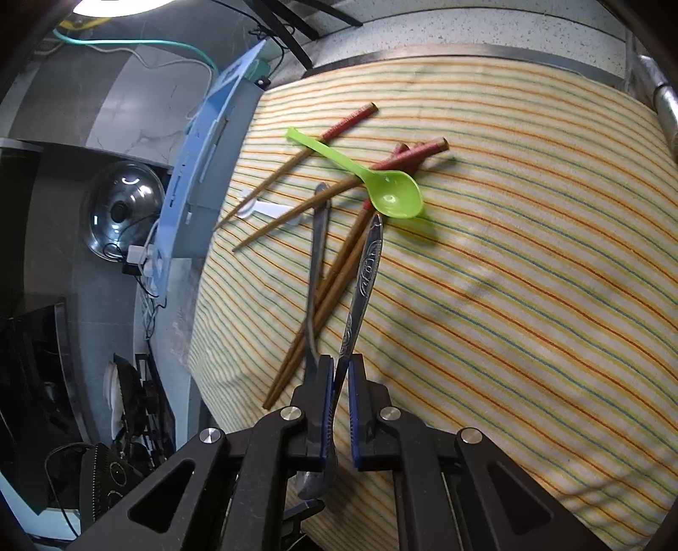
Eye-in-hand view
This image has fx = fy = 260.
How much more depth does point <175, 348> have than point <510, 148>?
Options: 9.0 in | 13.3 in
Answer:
13.3 in
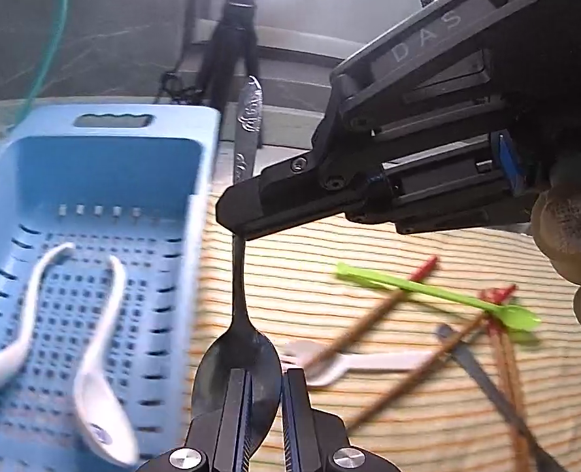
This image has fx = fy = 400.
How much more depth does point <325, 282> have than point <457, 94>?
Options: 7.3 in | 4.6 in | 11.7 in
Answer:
7.3 in
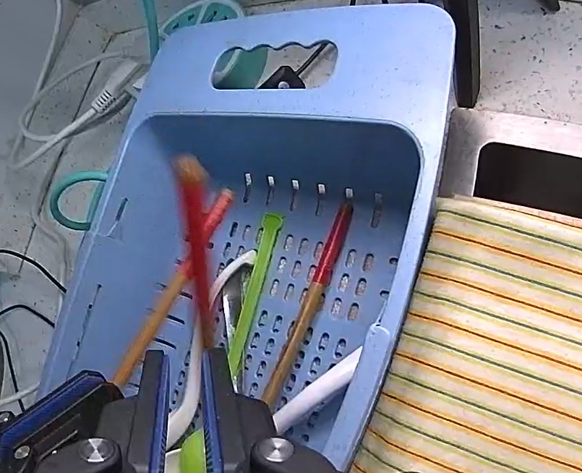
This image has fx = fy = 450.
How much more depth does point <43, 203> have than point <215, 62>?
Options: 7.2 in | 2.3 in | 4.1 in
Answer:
7.2 in
